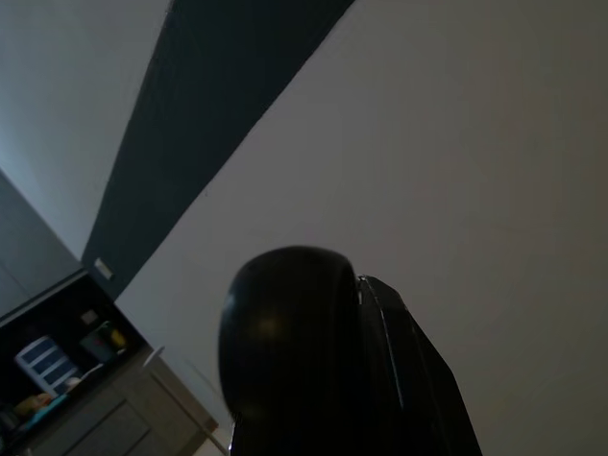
Of pixel (x=273, y=135) and pixel (x=365, y=83), which has the smaller depth? Pixel (x=365, y=83).
depth check: pixel (x=354, y=101) vs pixel (x=384, y=309), which is farther Pixel (x=354, y=101).
Taking 7 inches as the threshold, is pixel (x=472, y=108) beyond it from the camera? Yes.
From the camera's point of view, which is nearer: pixel (x=382, y=127) or pixel (x=474, y=32)? Pixel (x=474, y=32).
Not the pixel distance, the real one: how far is pixel (x=354, y=101) from pixel (x=365, y=83)? 0.8 inches.
